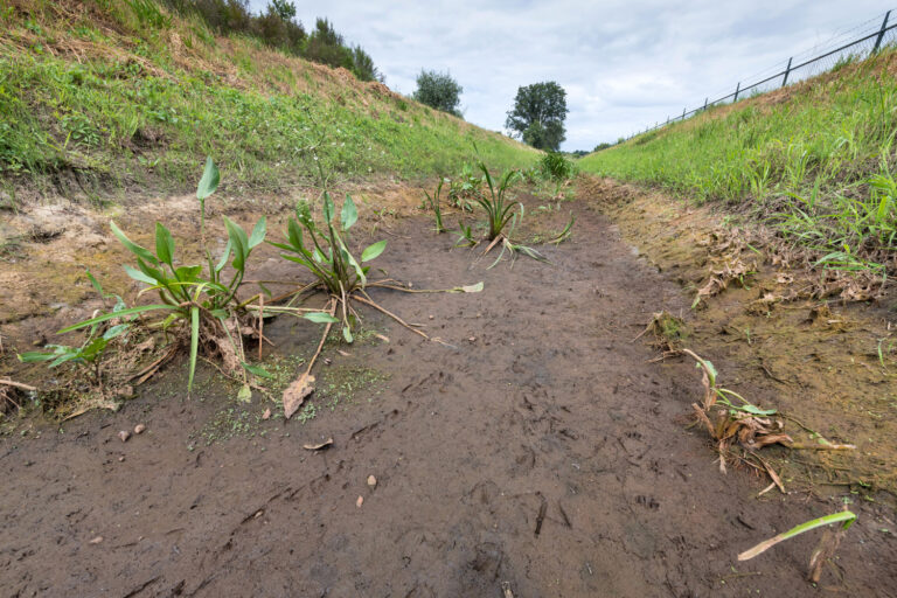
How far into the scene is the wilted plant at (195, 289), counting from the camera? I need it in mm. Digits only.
868
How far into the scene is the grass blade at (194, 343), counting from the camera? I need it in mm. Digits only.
717
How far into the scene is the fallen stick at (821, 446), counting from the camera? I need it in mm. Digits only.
614
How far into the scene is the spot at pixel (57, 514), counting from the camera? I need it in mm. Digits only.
563
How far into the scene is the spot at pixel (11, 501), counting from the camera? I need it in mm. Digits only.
570
